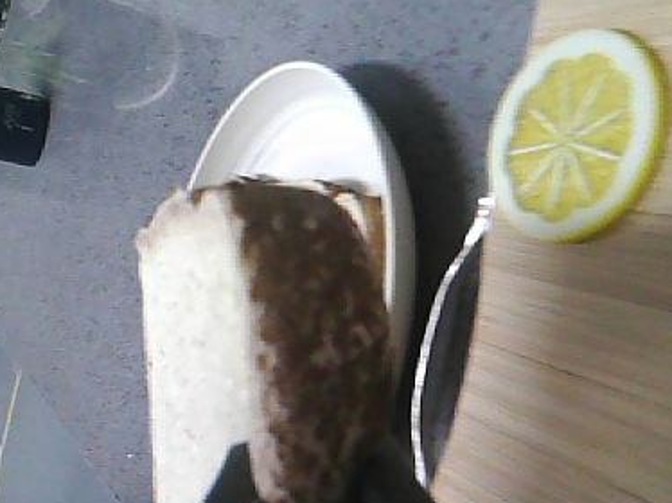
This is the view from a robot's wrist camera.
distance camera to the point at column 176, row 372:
13.4 cm
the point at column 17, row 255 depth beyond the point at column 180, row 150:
31.7 cm
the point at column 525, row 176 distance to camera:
26.2 cm
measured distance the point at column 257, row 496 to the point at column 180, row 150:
47.4 cm
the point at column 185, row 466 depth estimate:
13.6 cm
